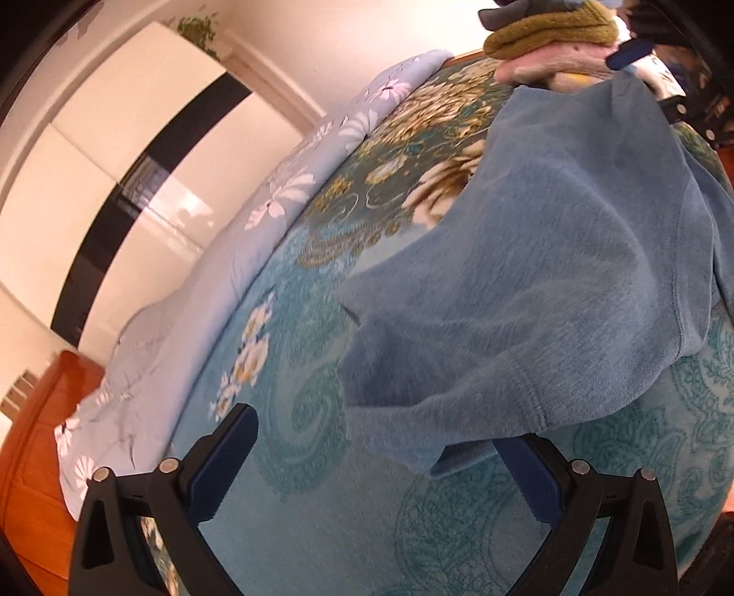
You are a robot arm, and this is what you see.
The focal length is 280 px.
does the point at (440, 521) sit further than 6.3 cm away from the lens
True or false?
true
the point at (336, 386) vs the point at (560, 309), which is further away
point at (336, 386)
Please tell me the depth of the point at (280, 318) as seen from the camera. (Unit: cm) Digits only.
37
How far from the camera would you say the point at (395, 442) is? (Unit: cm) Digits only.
11
